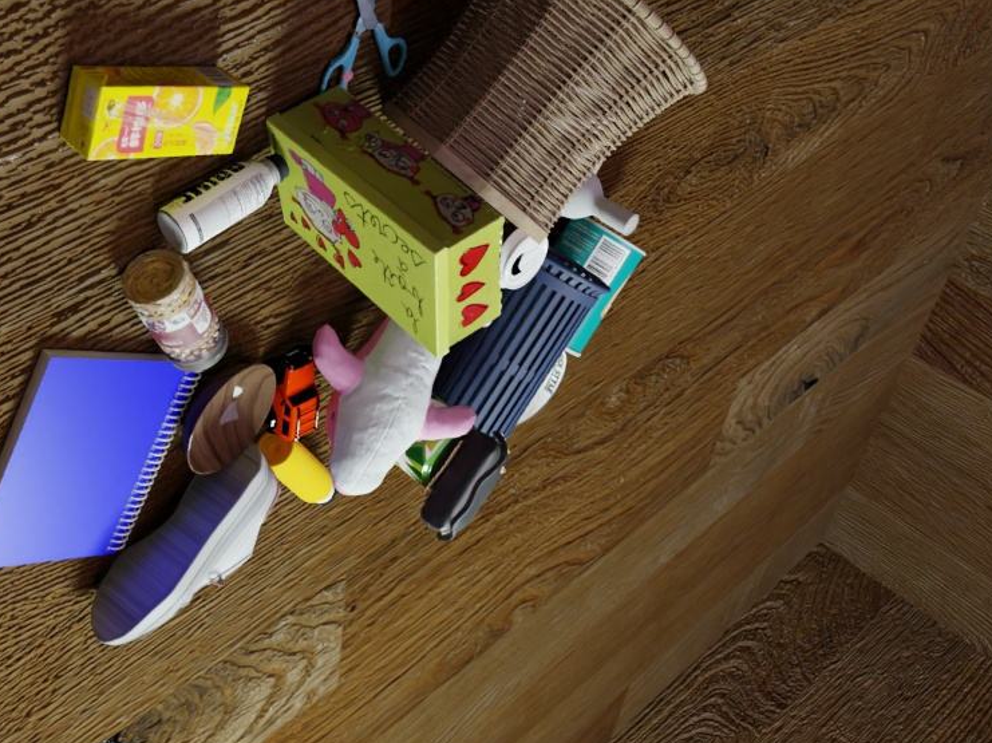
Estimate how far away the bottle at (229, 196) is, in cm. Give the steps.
Opposite edges: (163, 237), (283, 162)
Actual span across the view ≈ 11.5 cm
Span in the image = √((283 - 163)² + (237 - 162)²) = 142 px
Focal length ≈ 1230 px
Distance = focal length · actual span / span in the image = 1230 · 11.5 / 142 = 99.6 cm
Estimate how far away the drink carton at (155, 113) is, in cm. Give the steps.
Opposite edges: (63, 110), (244, 112)
Actual span across the view ≈ 13.1 cm
Span in the image = √((244 - 63)² + (112 - 110)²) = 181 px
Distance = focal length · actual span / span in the image = 1230 · 13.1 / 181 = 89.0 cm
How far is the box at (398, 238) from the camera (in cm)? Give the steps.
Opposite edges: (270, 116), (500, 312)
Actual span across the view ≈ 24.7 cm
Span in the image = √((500 - 270)² + (312 - 116)²) = 302 px
Distance = focal length · actual span / span in the image = 1230 · 24.7 / 302 = 100.6 cm
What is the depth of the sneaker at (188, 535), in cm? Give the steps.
Opposite edges: (269, 468), (100, 642)
Actual span across the view ≈ 23.7 cm
Span in the image = √((269 - 100)² + (642 - 468)²) = 243 px
Distance = focal length · actual span / span in the image = 1230 · 23.7 / 243 = 120.0 cm
